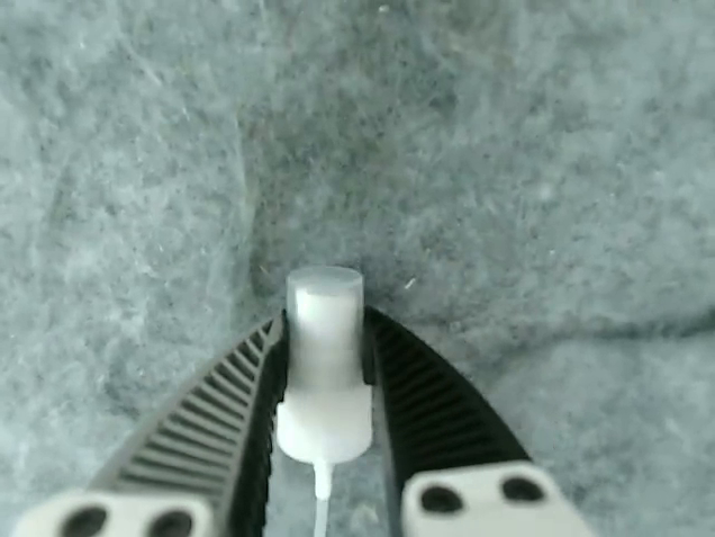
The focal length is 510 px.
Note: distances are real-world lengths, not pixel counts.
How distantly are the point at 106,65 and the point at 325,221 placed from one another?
62mm

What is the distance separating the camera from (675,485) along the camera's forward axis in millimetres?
139

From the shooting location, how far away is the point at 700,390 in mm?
133

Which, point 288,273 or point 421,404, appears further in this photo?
point 288,273

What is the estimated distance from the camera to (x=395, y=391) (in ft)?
0.33

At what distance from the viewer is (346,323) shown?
12.0 cm

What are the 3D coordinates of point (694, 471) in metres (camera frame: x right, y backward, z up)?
(0.092, -0.138, -0.055)

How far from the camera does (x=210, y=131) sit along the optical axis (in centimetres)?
12.1

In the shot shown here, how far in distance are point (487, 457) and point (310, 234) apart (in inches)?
2.60

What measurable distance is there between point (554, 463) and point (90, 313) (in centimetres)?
12.8

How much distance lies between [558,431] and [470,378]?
2.8 cm

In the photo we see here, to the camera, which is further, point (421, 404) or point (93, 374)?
point (93, 374)

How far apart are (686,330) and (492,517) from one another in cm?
9.4

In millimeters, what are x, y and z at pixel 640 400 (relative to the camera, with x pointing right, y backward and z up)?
(74, -134, -35)

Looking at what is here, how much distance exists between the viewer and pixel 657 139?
121mm

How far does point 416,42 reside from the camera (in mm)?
117

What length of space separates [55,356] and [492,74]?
12.9 cm

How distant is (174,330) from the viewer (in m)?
0.13

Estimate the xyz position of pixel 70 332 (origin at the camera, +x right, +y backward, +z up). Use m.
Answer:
(-0.073, -0.130, -0.016)

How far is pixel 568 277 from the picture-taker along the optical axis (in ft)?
0.42
